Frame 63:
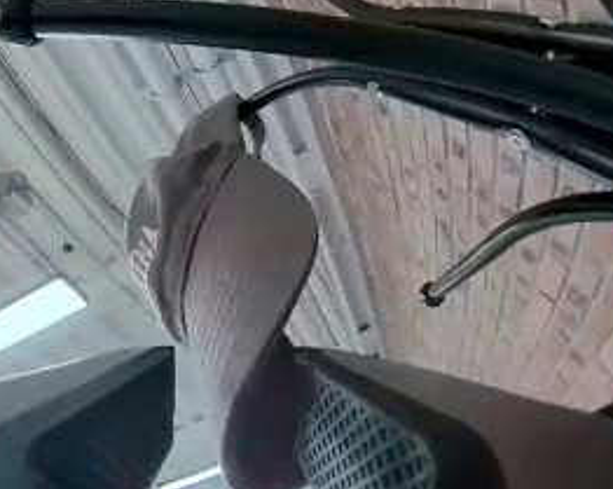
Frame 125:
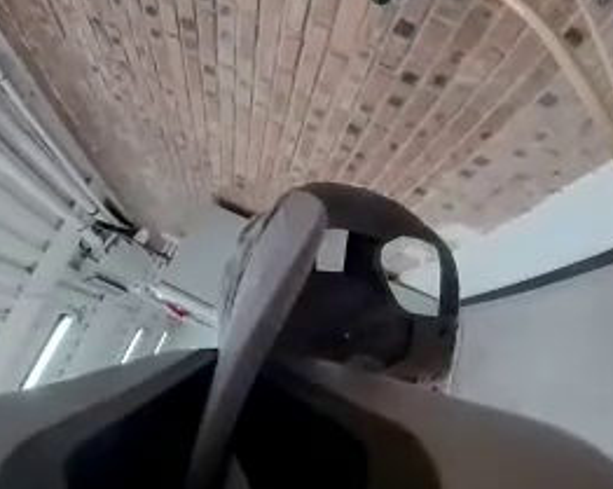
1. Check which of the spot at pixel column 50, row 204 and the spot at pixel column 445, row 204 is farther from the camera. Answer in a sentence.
Comparing the spot at pixel column 445, row 204 and the spot at pixel column 50, row 204, the more distant object is the spot at pixel column 50, row 204.
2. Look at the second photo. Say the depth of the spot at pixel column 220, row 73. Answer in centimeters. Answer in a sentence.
The camera is separated from the spot at pixel column 220, row 73 by 97cm.
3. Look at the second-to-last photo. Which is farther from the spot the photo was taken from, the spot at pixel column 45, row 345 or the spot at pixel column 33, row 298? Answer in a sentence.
Out of the spot at pixel column 45, row 345 and the spot at pixel column 33, row 298, the one further from the camera is the spot at pixel column 45, row 345.
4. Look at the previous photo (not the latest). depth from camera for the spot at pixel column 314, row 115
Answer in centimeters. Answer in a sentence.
The range from the camera to the spot at pixel column 314, row 115 is 132cm.
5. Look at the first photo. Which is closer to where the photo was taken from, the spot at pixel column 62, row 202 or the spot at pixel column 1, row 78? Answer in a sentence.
Between the spot at pixel column 62, row 202 and the spot at pixel column 1, row 78, the one that comes first in depth is the spot at pixel column 1, row 78.
